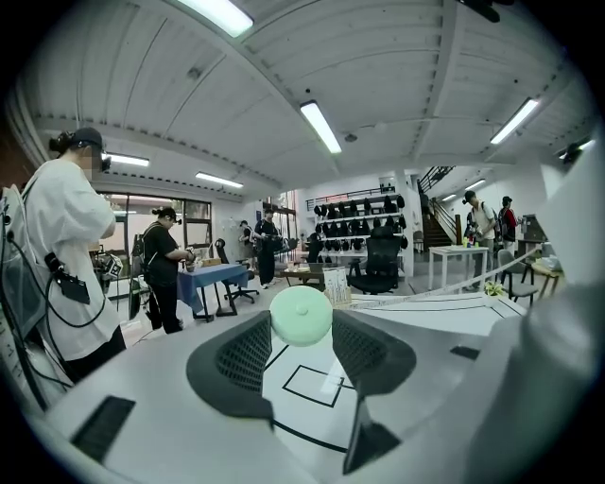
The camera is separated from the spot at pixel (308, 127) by 6.3 feet.
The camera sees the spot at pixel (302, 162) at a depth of 10.5 feet.
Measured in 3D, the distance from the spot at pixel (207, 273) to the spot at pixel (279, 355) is 5.0 feet.
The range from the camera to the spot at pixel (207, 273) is 4.7 feet.
